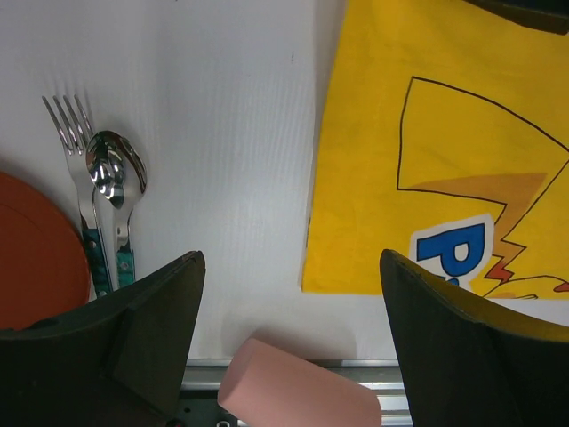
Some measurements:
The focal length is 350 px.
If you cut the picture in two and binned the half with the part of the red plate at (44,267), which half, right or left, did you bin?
left
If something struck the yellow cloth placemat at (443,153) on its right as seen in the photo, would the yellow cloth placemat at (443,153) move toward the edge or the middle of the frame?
the middle
